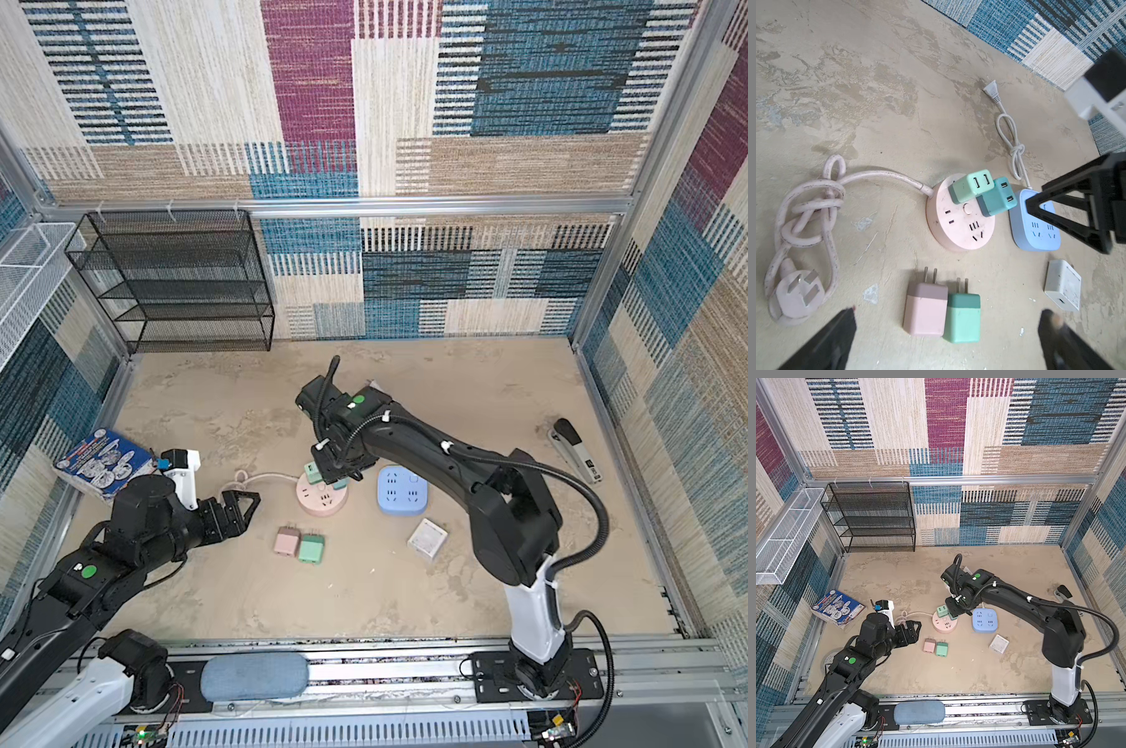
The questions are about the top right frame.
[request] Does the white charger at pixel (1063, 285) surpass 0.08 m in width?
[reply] nope
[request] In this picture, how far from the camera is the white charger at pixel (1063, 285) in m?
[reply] about 0.337 m
